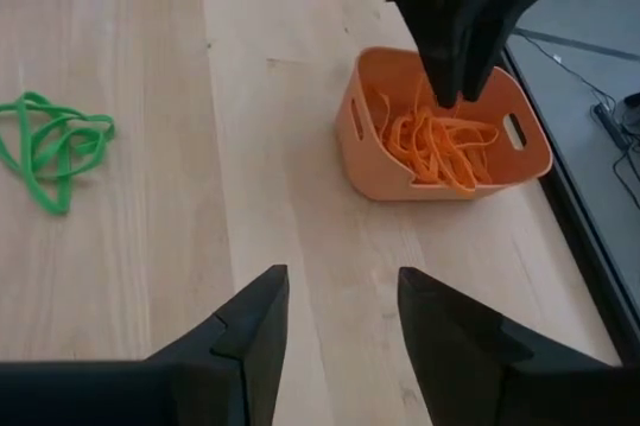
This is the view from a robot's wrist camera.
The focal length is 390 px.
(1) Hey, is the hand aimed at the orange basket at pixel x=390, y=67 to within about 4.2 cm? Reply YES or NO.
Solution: NO
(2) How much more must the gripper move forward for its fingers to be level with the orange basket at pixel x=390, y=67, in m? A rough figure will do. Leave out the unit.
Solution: 0.21
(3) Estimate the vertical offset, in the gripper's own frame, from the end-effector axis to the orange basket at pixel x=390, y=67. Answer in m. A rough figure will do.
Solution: up: 0.06
